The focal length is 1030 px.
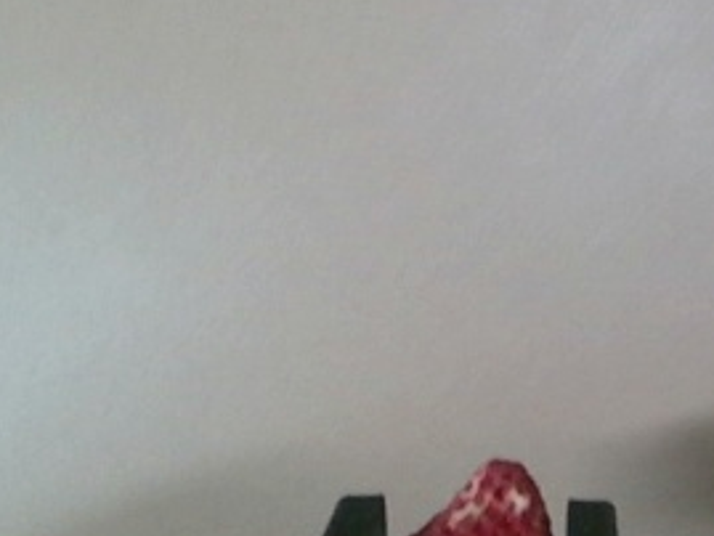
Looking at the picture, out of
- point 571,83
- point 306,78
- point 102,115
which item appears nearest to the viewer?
point 571,83

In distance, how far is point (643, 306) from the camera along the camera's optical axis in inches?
8.06

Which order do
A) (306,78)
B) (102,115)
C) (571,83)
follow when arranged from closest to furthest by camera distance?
(571,83)
(306,78)
(102,115)

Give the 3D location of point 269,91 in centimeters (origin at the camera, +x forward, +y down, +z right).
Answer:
(25.3, -4.3, -2.0)

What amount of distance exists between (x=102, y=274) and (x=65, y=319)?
0.02 m

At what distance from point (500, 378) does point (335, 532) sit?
0.08m

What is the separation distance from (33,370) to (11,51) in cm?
9.1

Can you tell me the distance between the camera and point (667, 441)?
0.21m

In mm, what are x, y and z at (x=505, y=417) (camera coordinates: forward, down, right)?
(228, 33, 33)

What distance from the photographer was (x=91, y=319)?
11.89 inches

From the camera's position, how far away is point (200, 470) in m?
0.29

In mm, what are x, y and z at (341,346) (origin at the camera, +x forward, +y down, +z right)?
(252, 18, -3)

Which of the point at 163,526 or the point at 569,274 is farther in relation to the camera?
the point at 163,526

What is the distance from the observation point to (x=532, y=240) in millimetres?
218

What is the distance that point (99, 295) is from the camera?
0.30 meters

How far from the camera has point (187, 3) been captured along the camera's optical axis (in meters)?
0.26

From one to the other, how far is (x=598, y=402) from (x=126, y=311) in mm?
138

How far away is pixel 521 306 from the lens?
0.22 meters

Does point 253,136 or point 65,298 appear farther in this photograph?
point 65,298

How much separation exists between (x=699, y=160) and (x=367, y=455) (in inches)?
4.28

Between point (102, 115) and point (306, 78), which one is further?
point (102, 115)

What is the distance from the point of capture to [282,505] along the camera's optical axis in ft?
0.89

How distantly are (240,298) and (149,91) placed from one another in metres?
0.06
